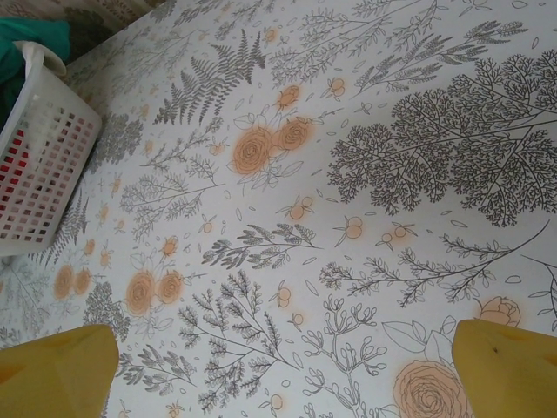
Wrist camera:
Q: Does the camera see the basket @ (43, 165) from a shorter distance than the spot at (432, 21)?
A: no
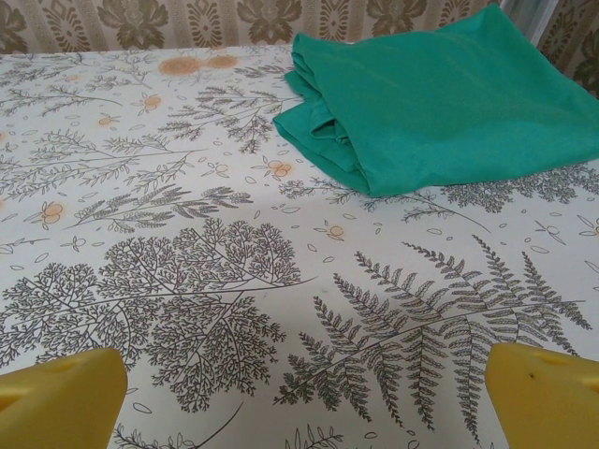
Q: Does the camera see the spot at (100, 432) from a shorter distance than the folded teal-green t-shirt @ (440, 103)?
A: yes
